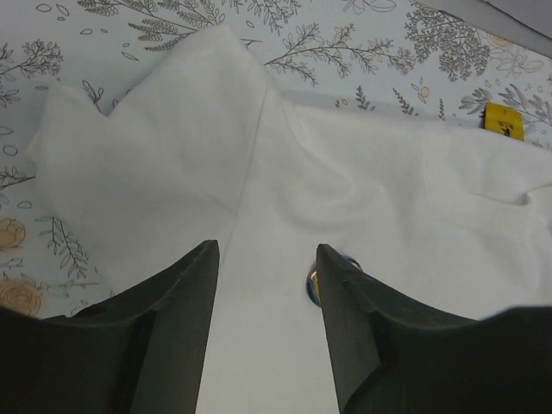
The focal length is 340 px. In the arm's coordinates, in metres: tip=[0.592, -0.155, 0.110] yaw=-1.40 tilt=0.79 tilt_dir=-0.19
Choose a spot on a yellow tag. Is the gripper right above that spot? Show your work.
Yellow tag: pixel (503, 120)
Going straight down, the gripper lands at: (227, 220)
Error right in the image ≈ 0.227 m
Error up in the image ≈ 0.074 m
Image right, in the arm's axes = (cos(yaw), sin(yaw)) = (cos(-1.40), sin(-1.40)) = (0.170, -0.985)
Image up, in the arm's axes = (-sin(yaw), cos(yaw)) = (0.985, 0.170)
Move = error right · image right + error up · image up = 0.227 · (0.170, -0.985) + 0.074 · (0.985, 0.170) = (0.111, -0.211) m
Goal = tip + move = (0.592, -0.155) + (0.111, -0.211) = (0.703, -0.366) m
Length of the move = √(0.111² + (-0.211)²) = 0.238 m
Lined up (within 0.02 m)? 0.238 ≥ 0.02, so no
